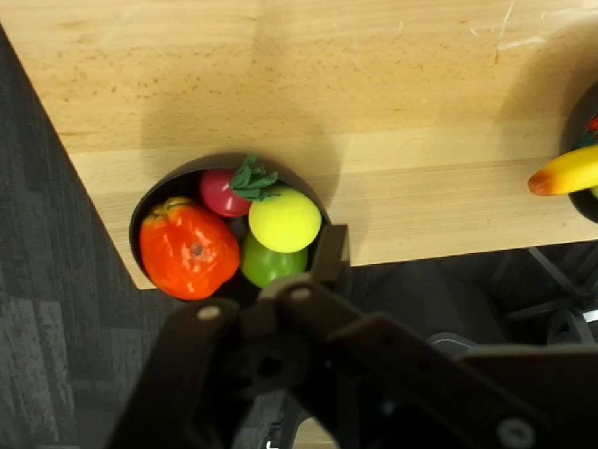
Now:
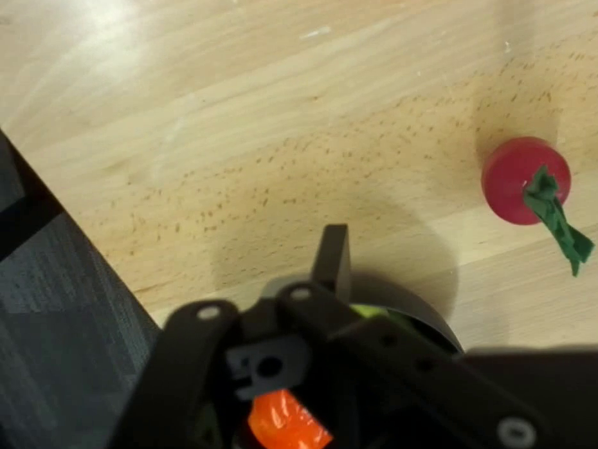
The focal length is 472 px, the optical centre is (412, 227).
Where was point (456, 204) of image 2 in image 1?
[343, 127]
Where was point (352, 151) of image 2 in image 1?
[274, 67]
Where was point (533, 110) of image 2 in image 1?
[409, 75]
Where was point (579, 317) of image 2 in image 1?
[412, 230]
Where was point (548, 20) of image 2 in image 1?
[431, 15]
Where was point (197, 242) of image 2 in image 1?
[129, 105]
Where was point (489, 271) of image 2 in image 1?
[357, 182]
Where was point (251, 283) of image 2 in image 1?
[167, 149]
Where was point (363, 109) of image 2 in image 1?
[289, 38]
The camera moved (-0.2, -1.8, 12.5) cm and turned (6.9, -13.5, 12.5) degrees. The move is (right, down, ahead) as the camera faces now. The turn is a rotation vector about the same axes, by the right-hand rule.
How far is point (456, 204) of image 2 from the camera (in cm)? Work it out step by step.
Match in image 1: (343, 127)
Lens distortion: small
Without the rotation = (343, 127) rotated by (-6.9, 13.5, -12.5) degrees = (441, 191)
Shift in x = 441 - 456 = -15 px
Pixels from centre = 441 - 412 = 29 px
Depth = (focal length * move right - pixels from centre * move ahead) / shift = (472 * (-0.2) - 29 * 12.5) / (-15) = (-94.4 - 362.5) / (-15) = -456.9 / (-15) = 30.5 cm
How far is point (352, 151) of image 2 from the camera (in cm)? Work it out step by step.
Match in image 1: (274, 67)
Lens distortion: small
Without the rotation = (274, 67) rotated by (-6.9, 13.5, -12.5) degrees = (368, 153)
Shift in x = 368 - 352 = 16 px
Pixels from centre = 368 - 412 = -44 px
Depth = (focal length * move right - pixels from centre * move ahead) / shift = (472 * (-0.2) - (-44) * 12.5) / 16 = (-94.4 - (-550)) / 16 = 455.6 / 16 = 28.5 cm
